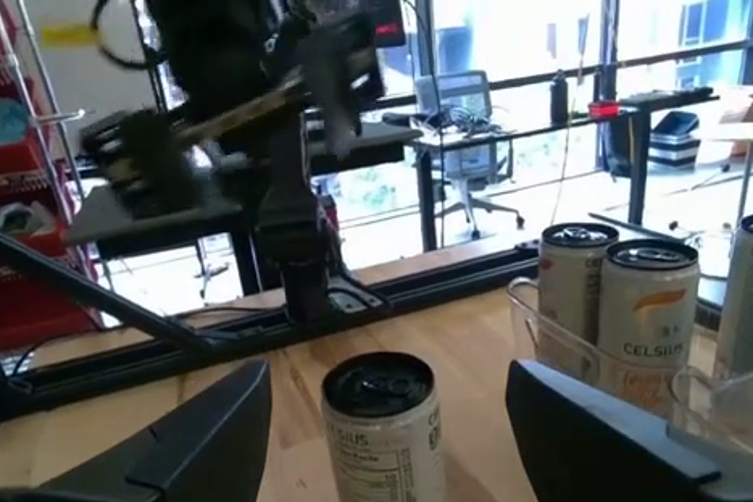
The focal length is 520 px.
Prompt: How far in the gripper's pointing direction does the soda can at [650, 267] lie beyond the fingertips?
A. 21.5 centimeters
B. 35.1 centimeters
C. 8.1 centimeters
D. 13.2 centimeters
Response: A.

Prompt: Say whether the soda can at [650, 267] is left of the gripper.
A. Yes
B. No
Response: B.

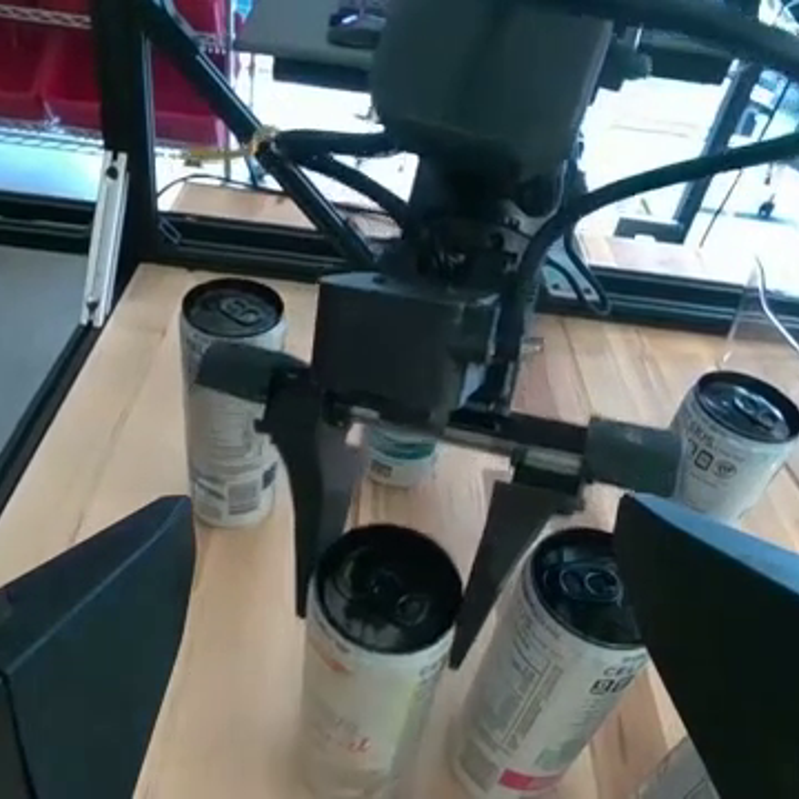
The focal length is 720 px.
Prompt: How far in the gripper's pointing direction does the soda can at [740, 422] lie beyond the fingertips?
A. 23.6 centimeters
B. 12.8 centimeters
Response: A.

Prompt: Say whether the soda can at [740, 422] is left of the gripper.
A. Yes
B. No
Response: B.

